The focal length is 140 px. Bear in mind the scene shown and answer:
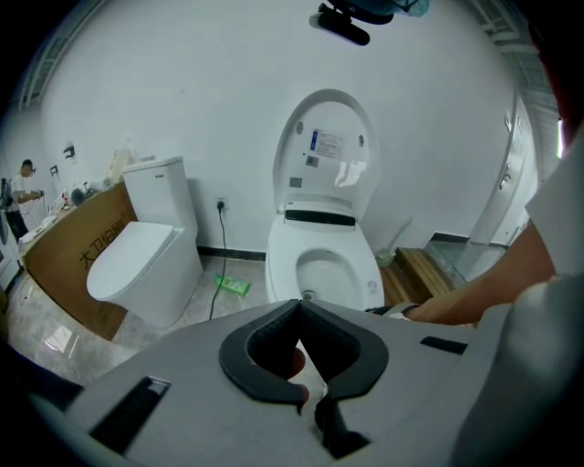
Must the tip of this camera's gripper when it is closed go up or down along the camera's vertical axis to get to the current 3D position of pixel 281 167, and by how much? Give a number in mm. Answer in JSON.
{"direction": "up", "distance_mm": 311}

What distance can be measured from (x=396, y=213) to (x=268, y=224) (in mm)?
821

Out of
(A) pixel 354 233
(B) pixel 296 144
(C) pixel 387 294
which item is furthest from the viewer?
(C) pixel 387 294

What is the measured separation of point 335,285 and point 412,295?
0.661 metres

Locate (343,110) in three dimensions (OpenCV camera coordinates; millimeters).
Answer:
(210, -502, 439)

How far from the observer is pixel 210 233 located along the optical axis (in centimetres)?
83.3

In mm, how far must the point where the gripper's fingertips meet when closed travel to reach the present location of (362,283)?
384

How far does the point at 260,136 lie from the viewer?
0.540m

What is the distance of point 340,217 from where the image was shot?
0.549 meters

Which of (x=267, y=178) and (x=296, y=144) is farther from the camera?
(x=267, y=178)

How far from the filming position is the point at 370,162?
0.500m

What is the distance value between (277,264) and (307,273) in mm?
252

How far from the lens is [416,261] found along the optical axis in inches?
32.75

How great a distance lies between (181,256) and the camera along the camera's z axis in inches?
22.18

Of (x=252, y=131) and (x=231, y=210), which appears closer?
(x=252, y=131)

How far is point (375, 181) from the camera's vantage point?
1.617ft

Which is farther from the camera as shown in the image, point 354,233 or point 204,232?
point 204,232

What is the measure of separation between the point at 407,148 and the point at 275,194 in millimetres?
753

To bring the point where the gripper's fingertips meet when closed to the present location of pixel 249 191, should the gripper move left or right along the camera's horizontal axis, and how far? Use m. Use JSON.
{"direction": "left", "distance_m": 0.233}

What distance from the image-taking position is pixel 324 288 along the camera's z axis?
62.2 centimetres

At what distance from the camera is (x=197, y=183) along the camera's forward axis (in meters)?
0.649

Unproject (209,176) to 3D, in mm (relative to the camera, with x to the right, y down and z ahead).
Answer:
(-436, -295, 633)

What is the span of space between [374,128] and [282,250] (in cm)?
70.5

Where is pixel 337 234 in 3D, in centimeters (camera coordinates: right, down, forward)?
(17.9, 0.9, 53.6)

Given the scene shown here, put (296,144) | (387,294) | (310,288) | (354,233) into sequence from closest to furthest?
(296,144)
(354,233)
(310,288)
(387,294)

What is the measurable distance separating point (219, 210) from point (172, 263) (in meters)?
0.363

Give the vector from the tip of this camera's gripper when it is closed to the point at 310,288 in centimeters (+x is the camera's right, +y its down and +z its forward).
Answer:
(8.0, 21.7, 52.2)
